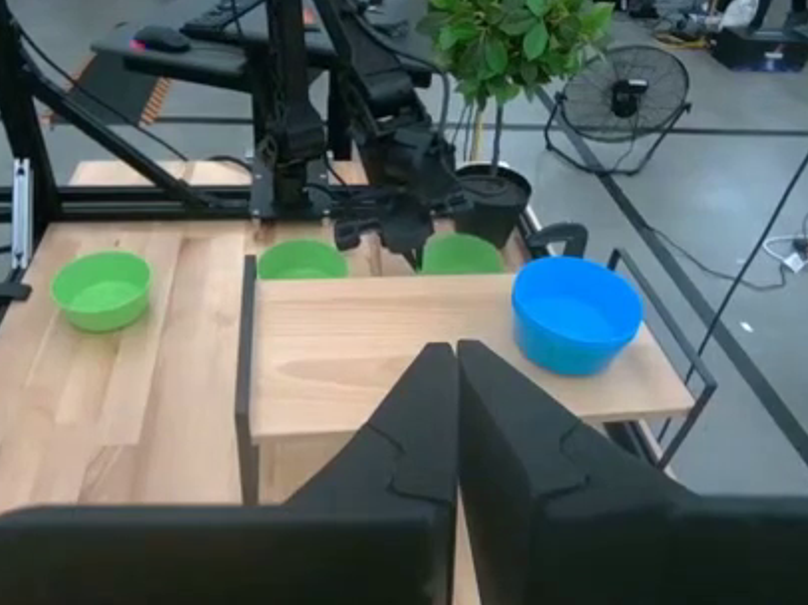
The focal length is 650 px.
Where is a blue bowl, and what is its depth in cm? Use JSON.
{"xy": [574, 301], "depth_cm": 63.1}
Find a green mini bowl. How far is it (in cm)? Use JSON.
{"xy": [460, 253], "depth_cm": 82.3}
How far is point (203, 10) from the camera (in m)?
1.482
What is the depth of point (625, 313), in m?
0.595
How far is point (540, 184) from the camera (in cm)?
278.7
